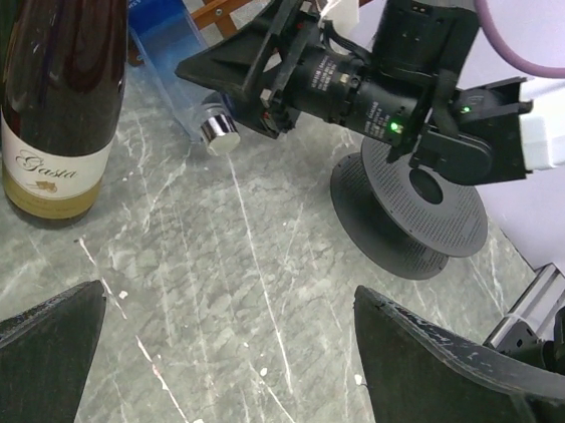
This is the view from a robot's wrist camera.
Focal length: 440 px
the bottle at pixel (64,67) L/R - Left
Euclidean distance to the grey spool at pixel (383,243) from fingertips - 0.432 m
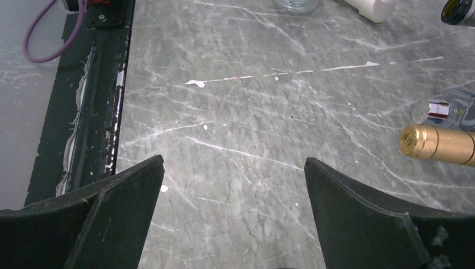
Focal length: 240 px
the white pipe at pixel (376,13) L/R - Right
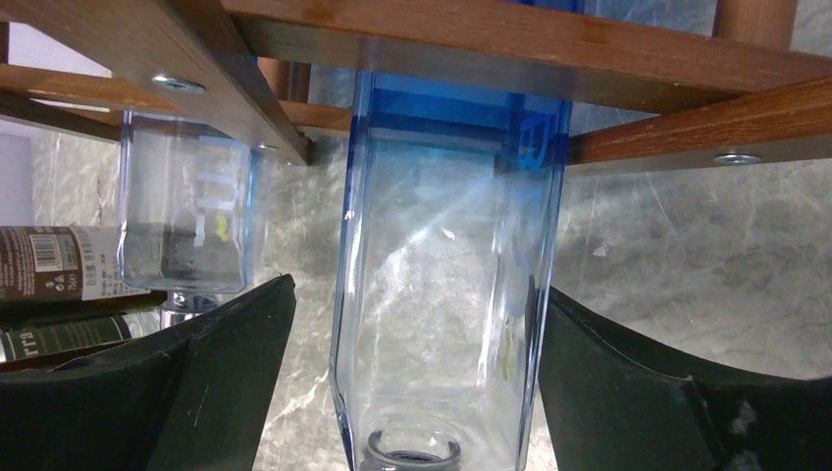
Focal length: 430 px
the bottle at pixel (457,159) L/R - Right
